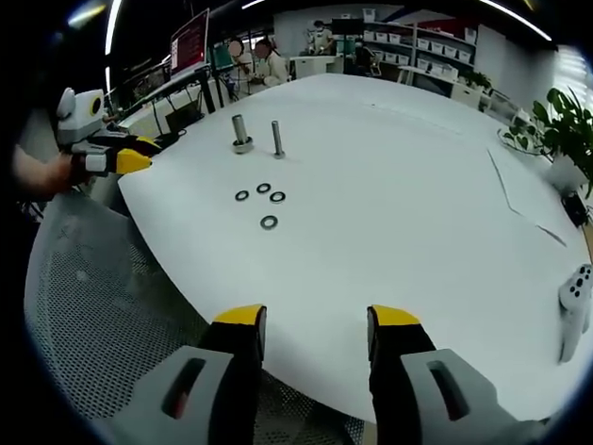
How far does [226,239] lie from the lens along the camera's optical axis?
8.09 inches

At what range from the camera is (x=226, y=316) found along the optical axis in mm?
94

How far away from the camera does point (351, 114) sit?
0.402 meters

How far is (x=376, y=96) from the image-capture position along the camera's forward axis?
20.28 inches

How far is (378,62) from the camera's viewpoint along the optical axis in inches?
123.26

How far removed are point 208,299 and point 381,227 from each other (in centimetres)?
18.4

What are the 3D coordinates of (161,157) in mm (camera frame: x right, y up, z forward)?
(-342, 160, 397)

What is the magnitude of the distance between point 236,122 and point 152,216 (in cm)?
20.3

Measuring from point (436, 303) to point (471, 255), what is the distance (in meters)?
0.078

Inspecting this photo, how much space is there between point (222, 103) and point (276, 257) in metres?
2.122

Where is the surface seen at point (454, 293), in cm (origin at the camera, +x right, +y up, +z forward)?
(14.5, -6.7, 13.2)

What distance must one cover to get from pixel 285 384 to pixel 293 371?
13mm

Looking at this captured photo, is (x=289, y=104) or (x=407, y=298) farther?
(x=289, y=104)

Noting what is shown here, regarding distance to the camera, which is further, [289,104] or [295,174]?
[289,104]

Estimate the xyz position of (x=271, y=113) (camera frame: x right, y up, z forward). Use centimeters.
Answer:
(-6.8, 27.9, 45.4)

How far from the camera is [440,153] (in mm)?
277

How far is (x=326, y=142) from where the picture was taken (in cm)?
31.5

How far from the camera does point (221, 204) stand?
24.4cm

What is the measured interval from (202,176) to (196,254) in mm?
155

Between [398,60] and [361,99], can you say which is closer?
[361,99]

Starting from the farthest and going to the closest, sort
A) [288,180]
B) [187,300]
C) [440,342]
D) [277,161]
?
1. [277,161]
2. [288,180]
3. [187,300]
4. [440,342]

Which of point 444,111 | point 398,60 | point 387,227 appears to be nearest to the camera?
point 387,227

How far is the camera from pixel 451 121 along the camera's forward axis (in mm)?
393
